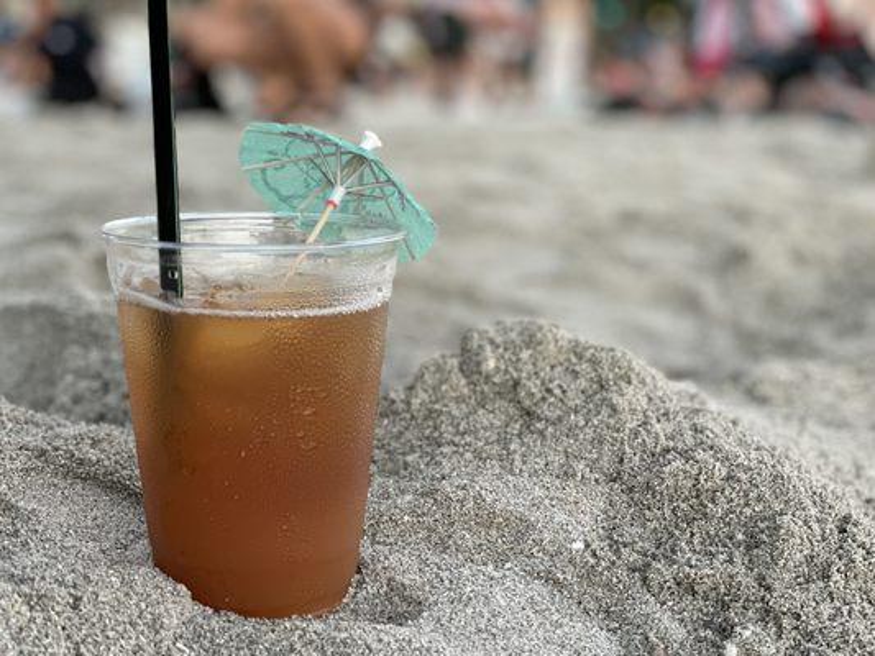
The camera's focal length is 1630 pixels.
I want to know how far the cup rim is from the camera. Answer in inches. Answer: 19.3
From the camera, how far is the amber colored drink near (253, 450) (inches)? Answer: 19.7
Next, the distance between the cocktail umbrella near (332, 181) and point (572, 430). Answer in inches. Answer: 5.8
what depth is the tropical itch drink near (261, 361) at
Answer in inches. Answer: 19.5
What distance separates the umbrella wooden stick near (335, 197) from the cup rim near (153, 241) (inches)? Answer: 2.3
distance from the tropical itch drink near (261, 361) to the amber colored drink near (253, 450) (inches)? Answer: 1.1
